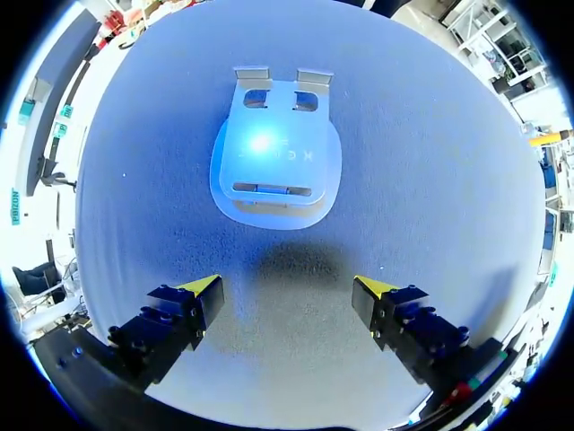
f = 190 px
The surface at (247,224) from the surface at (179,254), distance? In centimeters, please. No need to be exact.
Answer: 6 centimeters
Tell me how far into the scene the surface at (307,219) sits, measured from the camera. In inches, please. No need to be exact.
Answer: 5 inches
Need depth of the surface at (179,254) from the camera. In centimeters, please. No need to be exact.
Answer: 12 centimeters
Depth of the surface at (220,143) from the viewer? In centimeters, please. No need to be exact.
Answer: 11 centimeters
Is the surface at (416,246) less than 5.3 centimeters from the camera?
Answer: no
